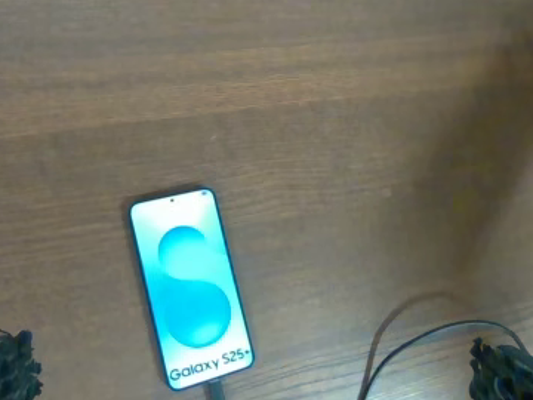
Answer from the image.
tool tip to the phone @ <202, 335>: 32.2 centimetres
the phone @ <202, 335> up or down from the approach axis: down
